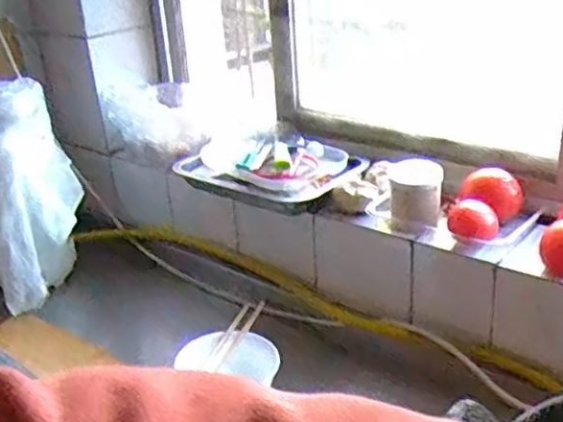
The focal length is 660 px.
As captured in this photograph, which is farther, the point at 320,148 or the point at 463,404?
the point at 320,148

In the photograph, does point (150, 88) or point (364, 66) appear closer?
point (364, 66)

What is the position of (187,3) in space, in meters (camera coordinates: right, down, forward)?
(-0.173, -0.381, 1.215)

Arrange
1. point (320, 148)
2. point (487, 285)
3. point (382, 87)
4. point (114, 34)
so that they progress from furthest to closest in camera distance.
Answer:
point (114, 34) > point (382, 87) > point (320, 148) > point (487, 285)

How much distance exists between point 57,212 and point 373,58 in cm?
52.7

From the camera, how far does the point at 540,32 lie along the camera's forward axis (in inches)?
40.60

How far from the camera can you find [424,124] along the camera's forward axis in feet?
3.499

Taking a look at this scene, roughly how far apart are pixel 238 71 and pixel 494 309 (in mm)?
893

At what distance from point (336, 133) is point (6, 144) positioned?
18.18 inches

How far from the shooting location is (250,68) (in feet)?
4.876

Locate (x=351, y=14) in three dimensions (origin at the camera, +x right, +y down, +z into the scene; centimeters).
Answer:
(10.4, -29.1, 97.9)

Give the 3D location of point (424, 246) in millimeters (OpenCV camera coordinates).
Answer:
(169, 41, 780)

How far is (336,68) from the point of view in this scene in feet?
3.281

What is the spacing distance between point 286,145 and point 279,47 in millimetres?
151

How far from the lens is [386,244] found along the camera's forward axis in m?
0.843

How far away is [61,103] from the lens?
3.631ft

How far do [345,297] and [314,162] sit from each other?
188 mm

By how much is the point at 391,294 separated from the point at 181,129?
41.8 cm

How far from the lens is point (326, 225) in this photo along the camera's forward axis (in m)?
0.863

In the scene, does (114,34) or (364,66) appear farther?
(114,34)

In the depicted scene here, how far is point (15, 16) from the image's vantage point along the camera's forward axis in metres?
1.053

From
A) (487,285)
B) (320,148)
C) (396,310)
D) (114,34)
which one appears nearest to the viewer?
(487,285)

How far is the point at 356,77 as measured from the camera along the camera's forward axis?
101.4 centimetres
